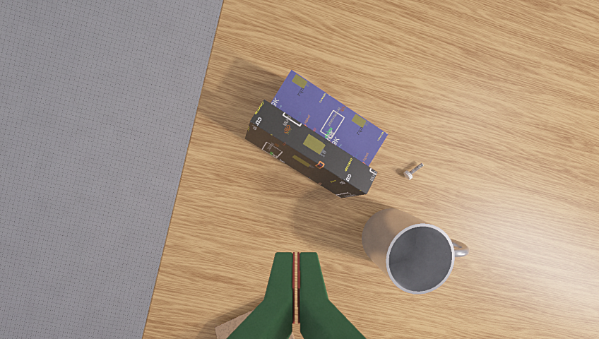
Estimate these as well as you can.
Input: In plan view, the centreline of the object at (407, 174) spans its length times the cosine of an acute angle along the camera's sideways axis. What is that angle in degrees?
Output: 36
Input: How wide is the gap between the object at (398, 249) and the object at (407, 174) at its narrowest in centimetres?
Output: 4
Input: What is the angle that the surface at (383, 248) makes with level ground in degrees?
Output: 90
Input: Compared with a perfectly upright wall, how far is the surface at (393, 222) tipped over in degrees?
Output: 0
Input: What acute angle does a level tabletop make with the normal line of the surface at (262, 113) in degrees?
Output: 75
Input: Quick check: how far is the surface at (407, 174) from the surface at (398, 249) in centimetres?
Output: 10
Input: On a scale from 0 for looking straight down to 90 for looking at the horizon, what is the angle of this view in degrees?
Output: 8
